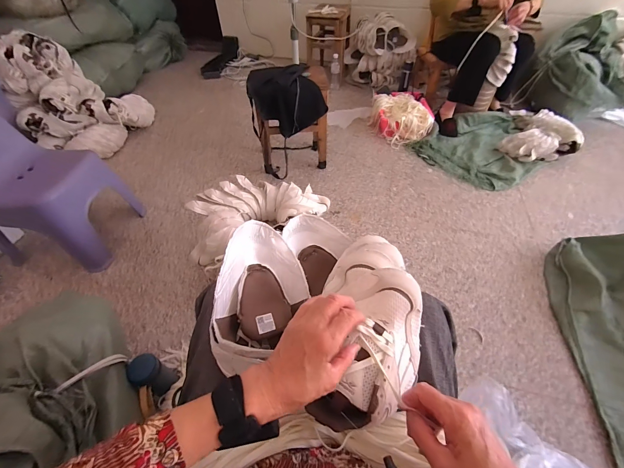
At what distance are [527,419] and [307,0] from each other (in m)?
2.501

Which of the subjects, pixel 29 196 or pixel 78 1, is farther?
pixel 78 1

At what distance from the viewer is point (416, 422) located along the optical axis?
0.310m

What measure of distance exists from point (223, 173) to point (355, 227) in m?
0.706

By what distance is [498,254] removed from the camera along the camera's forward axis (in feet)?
3.686

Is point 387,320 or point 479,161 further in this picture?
point 479,161

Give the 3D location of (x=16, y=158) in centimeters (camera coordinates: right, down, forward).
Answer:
(-91.8, -23.6, 89.4)

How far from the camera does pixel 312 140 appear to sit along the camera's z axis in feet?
5.118

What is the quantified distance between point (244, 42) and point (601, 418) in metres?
2.783

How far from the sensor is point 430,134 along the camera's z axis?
157.1cm

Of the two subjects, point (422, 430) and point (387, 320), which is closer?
point (422, 430)

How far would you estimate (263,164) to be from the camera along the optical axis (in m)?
1.460

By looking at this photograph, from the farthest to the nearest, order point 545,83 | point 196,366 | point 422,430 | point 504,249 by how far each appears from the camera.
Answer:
point 545,83 > point 504,249 > point 196,366 > point 422,430

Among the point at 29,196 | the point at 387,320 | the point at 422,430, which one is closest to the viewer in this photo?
the point at 422,430

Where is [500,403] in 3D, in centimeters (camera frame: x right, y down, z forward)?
(47.0, 42.1, 71.3)

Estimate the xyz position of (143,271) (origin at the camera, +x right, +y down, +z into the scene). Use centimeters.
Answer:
(-61.8, 13.8, 105.6)

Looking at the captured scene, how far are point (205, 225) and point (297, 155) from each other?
77.1cm

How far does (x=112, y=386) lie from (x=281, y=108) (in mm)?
1062

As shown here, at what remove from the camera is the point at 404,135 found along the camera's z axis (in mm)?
1578

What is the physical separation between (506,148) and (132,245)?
6.009 ft

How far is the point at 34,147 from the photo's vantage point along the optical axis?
0.937 meters

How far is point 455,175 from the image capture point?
4.691 feet

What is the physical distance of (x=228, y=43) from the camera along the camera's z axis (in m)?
2.186
